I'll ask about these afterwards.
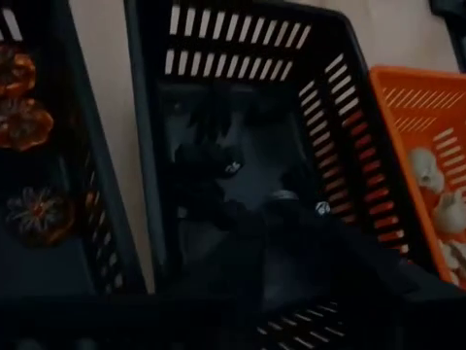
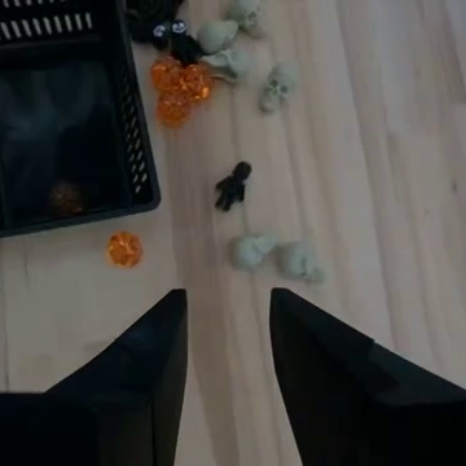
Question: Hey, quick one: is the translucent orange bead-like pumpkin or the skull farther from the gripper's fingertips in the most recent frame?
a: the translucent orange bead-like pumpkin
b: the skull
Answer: b

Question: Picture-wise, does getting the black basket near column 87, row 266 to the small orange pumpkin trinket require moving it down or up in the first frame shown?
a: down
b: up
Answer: b

